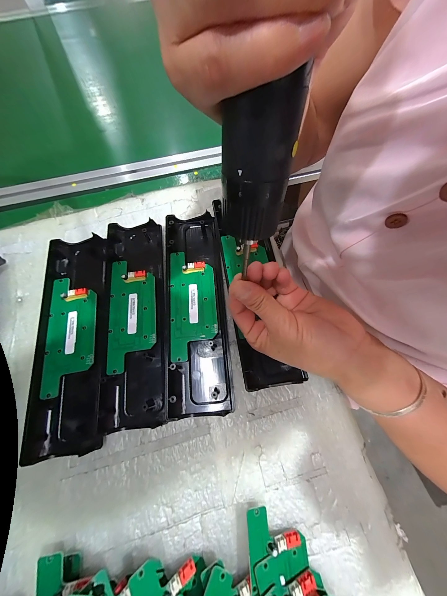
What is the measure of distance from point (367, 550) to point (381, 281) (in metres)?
0.23

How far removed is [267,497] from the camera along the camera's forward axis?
7.82 inches

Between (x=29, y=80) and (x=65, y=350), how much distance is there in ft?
3.39

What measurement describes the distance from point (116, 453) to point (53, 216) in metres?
0.33

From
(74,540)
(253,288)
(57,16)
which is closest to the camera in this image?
(253,288)

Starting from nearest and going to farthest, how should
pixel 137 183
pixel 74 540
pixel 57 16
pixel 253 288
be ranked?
1. pixel 253 288
2. pixel 74 540
3. pixel 137 183
4. pixel 57 16

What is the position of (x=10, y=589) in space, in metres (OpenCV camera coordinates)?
(-0.183, 0.250, 0.183)

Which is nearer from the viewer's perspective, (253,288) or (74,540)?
(253,288)

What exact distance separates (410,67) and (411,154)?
0.05m

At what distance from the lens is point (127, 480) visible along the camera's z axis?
205 mm

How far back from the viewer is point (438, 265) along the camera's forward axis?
122 millimetres

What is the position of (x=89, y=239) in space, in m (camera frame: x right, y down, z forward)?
(-0.182, -0.079, 0.289)

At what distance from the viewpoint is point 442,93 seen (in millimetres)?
104

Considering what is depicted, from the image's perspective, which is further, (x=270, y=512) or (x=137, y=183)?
(x=137, y=183)

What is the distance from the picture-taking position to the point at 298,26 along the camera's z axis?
61mm

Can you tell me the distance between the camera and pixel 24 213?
1.103 ft

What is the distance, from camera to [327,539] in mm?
188

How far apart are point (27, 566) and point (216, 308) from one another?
0.935ft

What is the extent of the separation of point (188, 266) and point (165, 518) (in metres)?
0.25

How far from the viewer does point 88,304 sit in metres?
0.26

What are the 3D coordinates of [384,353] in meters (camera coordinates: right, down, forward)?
(0.125, 0.043, 0.165)

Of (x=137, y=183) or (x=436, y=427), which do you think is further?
(x=137, y=183)

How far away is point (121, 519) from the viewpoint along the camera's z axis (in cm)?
19.5
